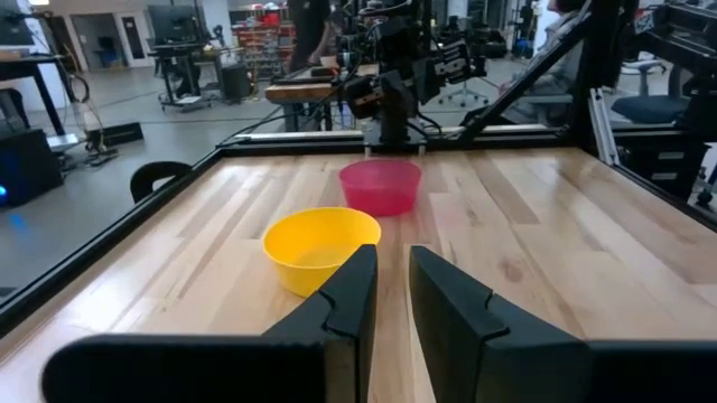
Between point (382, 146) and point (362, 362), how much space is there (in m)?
0.67

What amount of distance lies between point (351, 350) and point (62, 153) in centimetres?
429.9

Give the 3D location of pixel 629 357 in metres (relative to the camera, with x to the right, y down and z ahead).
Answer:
(0.026, 0.015, 0.035)

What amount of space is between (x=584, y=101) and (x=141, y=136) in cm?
439.8

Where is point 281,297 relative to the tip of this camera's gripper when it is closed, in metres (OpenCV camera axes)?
(-0.088, 0.070, 0.245)

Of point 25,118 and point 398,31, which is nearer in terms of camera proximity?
point 398,31

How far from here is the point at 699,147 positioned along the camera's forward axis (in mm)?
709

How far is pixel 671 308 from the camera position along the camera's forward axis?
31.1cm

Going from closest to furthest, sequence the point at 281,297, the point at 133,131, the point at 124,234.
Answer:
the point at 281,297, the point at 124,234, the point at 133,131

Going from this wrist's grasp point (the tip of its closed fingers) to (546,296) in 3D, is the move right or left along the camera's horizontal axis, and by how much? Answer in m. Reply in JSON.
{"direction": "right", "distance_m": 0.161}

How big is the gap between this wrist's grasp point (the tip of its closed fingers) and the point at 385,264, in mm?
289

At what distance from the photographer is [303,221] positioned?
0.41m

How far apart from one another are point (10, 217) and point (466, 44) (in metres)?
3.22

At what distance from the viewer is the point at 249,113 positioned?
4.34 metres

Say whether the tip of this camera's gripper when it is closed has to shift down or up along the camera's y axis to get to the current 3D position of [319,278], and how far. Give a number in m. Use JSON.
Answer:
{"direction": "down", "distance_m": 0.045}

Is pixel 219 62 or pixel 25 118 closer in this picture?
pixel 25 118

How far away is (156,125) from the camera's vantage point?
431.1 centimetres

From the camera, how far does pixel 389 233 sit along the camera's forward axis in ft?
1.49

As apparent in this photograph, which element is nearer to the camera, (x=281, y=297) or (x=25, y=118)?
(x=281, y=297)

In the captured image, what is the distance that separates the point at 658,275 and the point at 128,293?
1.738 feet

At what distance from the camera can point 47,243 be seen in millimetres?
2110

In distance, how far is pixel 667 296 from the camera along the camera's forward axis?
32.5 cm

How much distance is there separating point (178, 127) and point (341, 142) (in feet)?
13.34

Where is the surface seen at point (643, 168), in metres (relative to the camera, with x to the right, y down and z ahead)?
(0.577, -0.077, 0.734)

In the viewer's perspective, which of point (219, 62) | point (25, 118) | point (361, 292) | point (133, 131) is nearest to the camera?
point (361, 292)

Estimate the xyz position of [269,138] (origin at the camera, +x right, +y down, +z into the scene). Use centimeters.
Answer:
(-21.0, -15.5, 82.9)

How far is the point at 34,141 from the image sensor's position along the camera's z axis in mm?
2774
